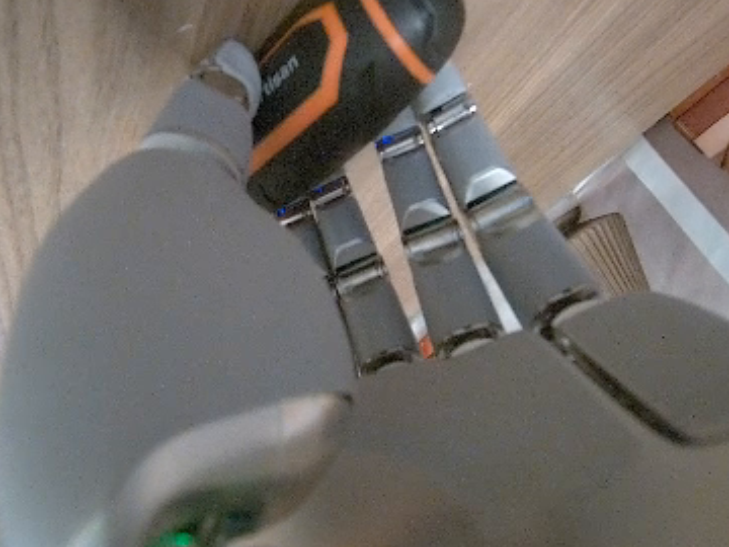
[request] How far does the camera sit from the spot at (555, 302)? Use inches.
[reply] 3.7in.
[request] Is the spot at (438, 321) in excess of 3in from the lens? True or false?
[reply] True.
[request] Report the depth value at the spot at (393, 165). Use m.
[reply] 0.130m.
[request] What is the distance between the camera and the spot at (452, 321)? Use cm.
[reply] 11.0cm.
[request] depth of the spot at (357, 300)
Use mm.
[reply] 126mm.
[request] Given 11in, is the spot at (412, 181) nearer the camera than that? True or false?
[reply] True.
